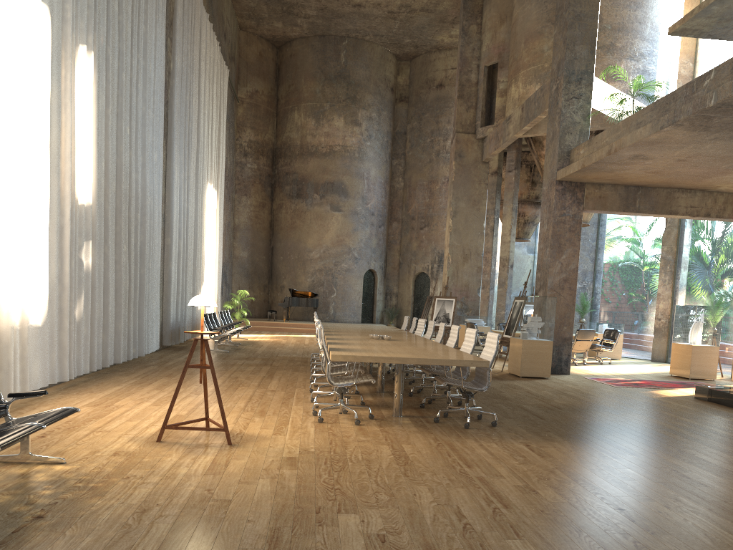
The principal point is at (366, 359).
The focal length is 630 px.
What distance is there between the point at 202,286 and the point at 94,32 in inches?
375

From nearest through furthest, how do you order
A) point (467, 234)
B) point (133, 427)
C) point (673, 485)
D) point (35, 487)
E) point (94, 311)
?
point (35, 487), point (673, 485), point (133, 427), point (94, 311), point (467, 234)

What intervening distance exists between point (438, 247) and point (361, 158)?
476 centimetres

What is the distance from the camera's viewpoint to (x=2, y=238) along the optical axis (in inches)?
250

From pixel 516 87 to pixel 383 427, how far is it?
13204 millimetres

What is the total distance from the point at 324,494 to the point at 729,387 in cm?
852

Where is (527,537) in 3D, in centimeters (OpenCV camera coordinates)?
(92, 102, 361)

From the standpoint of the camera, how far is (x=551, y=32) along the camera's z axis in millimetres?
15490

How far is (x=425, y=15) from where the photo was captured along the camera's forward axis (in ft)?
73.9

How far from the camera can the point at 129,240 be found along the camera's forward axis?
34.9 ft

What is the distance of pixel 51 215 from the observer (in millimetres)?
7514

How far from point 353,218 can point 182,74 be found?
12.0m

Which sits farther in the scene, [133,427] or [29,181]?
[29,181]

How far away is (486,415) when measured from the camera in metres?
7.62

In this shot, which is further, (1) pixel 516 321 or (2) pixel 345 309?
(1) pixel 516 321

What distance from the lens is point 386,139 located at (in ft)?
86.3

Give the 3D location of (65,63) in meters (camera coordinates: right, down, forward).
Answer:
(-3.68, -3.63, 7.69)

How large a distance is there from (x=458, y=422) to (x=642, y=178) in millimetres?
7585

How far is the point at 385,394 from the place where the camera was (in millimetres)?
8905

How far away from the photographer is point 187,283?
15.4 metres

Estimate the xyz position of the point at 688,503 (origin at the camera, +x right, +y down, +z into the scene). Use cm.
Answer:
(227, 101, 443)

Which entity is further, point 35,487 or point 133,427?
point 133,427

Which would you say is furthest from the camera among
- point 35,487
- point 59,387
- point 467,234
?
point 467,234
